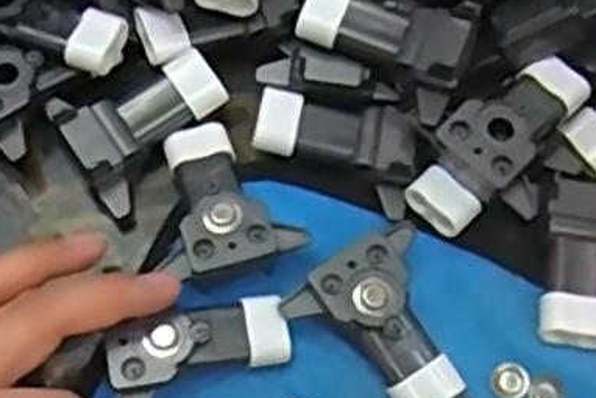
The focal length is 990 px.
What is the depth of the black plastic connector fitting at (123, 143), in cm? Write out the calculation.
Edge pixels: (81, 173), (227, 93)
Actual span ≈ 6.5 cm
Span in the image = sqrt((227 - 81)^2 + (173 - 93)^2) = 166 px
Distance from the camera = focal length * actual span / span in the image = 990 * 6.5 / 166 = 38.8 cm
